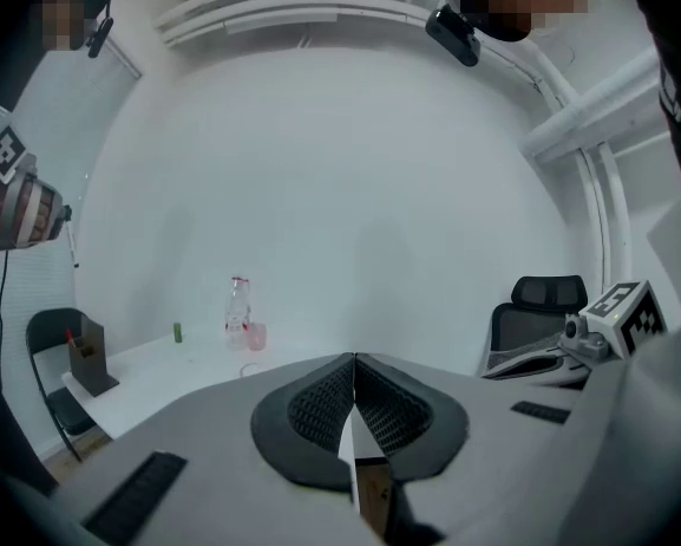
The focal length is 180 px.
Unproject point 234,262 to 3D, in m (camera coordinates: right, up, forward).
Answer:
(-0.459, 0.041, 0.713)

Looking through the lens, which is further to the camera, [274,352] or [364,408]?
[274,352]

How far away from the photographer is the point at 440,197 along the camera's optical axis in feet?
2.400

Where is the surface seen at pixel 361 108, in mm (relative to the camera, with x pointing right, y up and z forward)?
(100, 868, 726)

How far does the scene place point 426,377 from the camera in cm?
7.2

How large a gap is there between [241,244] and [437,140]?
1105 millimetres

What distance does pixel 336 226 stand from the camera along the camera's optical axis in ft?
2.373

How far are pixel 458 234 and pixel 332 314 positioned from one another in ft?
2.264

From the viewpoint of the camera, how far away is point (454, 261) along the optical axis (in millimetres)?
733

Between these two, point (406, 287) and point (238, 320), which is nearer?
point (238, 320)

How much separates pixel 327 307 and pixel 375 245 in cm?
32.8

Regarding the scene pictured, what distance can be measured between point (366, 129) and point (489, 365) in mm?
1292

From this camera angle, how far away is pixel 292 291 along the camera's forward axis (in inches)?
28.43

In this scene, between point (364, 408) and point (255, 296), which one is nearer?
point (364, 408)

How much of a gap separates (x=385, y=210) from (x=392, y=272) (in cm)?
26.7

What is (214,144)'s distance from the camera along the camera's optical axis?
0.712 m

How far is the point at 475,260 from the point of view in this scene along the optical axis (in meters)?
0.736

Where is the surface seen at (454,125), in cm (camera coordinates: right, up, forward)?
(66.1, 86.3, 73.6)

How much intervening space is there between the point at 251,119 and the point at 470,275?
137.8 cm

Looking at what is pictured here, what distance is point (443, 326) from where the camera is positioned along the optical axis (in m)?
0.734

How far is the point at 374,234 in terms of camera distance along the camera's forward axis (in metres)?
0.726
